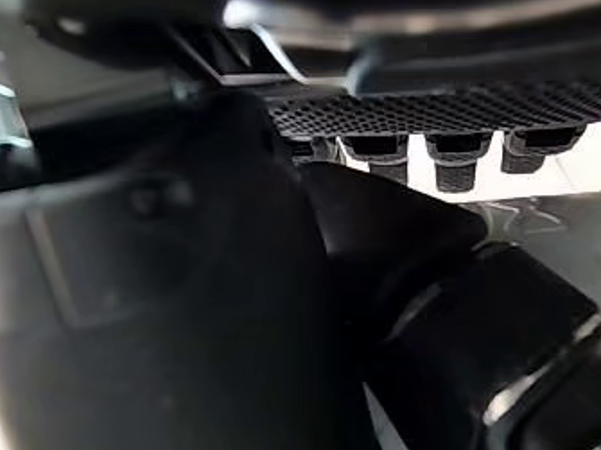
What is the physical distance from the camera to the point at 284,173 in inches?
2.49

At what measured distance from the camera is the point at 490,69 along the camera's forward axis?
0.195 ft

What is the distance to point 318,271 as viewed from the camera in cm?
6.2

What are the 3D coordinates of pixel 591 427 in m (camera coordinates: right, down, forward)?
(0.030, 0.021, 0.050)

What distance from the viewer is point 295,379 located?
0.06m

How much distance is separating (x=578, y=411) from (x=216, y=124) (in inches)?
1.91

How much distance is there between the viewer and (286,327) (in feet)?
0.19

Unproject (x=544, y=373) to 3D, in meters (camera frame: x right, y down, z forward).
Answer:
(0.025, 0.015, 0.052)

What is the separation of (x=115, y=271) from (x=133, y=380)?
1.0 cm

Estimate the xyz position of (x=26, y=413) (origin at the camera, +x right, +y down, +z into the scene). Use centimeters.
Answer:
(-2.6, 1.8, 5.6)

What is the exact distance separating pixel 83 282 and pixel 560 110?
66mm

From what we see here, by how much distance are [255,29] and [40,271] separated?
31 mm

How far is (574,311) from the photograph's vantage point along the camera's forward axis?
5.5 cm

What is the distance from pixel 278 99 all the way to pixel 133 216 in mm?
31

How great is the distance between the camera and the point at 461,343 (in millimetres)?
57

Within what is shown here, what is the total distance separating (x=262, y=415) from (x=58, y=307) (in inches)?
0.84

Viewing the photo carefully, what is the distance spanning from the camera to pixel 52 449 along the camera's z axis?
0.183ft

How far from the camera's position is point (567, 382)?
5.1cm
